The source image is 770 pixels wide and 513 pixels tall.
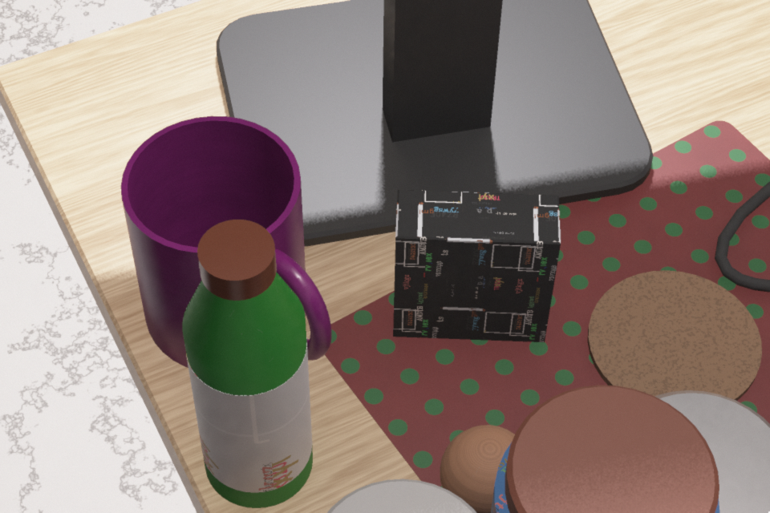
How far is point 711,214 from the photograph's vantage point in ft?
2.686

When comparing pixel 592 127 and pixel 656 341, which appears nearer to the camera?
pixel 656 341

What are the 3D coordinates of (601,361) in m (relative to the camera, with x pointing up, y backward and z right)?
(-0.052, -0.756, 0.106)

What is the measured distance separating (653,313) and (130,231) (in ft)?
0.865

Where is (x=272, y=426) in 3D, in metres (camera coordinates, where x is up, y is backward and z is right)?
(-0.072, -0.657, -0.048)

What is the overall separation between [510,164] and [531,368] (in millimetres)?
124

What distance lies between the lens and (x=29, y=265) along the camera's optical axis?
1594 mm

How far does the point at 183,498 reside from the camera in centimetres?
143.1

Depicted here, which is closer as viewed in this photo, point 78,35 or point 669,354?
point 669,354

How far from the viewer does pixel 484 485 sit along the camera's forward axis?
0.677 m

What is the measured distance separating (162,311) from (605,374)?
216 mm

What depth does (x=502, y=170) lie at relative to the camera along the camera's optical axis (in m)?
0.823

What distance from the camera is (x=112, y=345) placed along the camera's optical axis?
1534 mm

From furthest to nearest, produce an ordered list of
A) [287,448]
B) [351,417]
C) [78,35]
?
[78,35] → [351,417] → [287,448]

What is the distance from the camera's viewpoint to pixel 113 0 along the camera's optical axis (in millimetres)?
1836

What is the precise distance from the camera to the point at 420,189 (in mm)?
814

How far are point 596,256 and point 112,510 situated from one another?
0.756 m
